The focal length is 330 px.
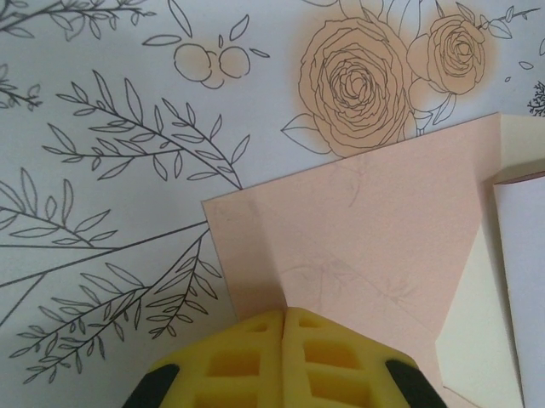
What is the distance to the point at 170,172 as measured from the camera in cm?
8.2

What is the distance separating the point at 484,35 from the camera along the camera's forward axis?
11.5cm

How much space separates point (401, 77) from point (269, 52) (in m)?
0.044

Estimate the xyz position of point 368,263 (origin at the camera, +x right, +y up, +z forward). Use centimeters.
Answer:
(2.9, -1.8, 10.3)

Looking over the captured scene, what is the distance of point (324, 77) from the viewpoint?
94 millimetres

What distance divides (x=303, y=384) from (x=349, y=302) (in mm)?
48

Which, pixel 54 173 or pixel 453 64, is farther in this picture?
pixel 453 64

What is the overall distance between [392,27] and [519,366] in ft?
0.457

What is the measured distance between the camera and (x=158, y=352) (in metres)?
0.084

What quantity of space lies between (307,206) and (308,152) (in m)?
0.015

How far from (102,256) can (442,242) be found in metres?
0.105

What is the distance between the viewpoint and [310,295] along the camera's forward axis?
97mm

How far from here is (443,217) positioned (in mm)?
113

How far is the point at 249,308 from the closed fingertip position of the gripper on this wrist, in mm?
11

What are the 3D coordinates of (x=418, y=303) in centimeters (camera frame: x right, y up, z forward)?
(4.8, -3.3, 11.1)

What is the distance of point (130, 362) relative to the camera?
0.267 ft

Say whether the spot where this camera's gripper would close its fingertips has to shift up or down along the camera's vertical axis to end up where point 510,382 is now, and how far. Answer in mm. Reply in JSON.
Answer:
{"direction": "down", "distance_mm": 37}

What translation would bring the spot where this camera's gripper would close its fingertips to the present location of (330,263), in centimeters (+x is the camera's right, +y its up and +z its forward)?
(1.5, 1.7, 0.5)

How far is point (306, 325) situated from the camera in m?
0.081

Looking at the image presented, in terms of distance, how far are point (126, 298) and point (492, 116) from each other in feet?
0.437

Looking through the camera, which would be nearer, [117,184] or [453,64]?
[117,184]

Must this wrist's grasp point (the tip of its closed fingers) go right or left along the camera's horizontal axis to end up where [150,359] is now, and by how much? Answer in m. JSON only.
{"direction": "left", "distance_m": 0.033}

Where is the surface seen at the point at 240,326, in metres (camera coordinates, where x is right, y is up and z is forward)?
(-0.008, -0.030, 0.080)

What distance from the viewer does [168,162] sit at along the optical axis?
8.1cm
